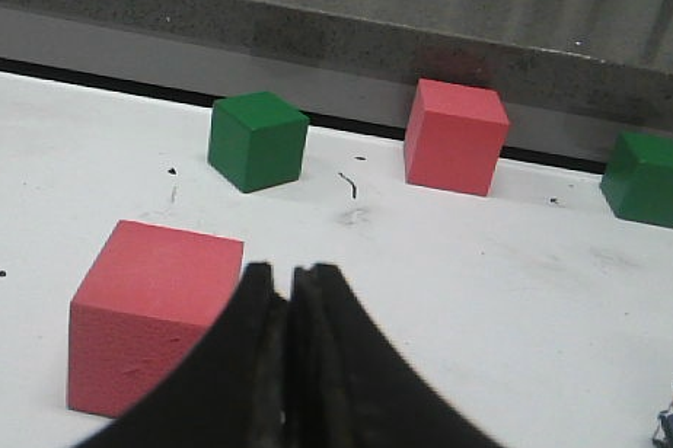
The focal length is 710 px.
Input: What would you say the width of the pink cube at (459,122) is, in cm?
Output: Approximately 7.0 centimeters
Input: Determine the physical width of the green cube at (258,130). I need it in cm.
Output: Approximately 6.5 centimeters
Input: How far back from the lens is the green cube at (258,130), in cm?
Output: Approximately 45.6 centimeters
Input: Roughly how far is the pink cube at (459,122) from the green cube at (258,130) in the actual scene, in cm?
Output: Approximately 14.2 centimeters
